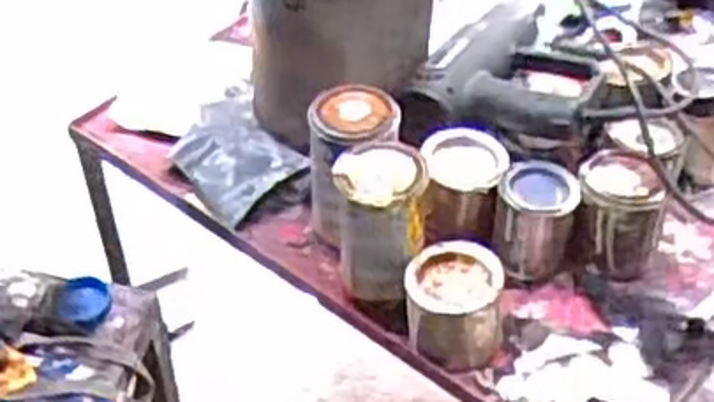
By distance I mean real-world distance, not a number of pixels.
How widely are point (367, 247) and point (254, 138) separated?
23.4 centimetres

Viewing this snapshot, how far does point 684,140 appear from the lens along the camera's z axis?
97.6 cm

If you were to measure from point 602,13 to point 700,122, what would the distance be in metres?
0.216

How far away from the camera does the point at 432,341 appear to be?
869 mm

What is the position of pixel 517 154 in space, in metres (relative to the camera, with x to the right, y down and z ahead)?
(0.136, -0.040, 0.946)

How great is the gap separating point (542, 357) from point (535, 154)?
172 millimetres

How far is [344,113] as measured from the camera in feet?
2.894

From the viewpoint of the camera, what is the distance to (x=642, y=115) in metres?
0.955

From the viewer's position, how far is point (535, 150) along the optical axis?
934mm

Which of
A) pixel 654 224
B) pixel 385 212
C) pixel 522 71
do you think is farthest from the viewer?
pixel 522 71

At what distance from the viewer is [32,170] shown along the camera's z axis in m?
1.519

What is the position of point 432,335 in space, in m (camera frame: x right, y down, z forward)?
(0.059, 0.104, 0.866)

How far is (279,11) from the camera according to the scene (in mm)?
947

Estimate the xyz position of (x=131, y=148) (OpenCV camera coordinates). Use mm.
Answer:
(-215, -50, 1063)

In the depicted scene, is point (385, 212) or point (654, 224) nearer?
point (385, 212)

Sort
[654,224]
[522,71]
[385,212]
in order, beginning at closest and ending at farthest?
[385,212] → [654,224] → [522,71]

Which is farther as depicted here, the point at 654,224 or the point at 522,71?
the point at 522,71

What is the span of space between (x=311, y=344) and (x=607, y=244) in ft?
2.950

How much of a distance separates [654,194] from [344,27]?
0.976ft

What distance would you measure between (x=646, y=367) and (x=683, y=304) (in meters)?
0.079

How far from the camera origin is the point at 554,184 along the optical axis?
36.44 inches

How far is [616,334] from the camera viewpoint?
0.886 m

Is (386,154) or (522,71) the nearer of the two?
(386,154)
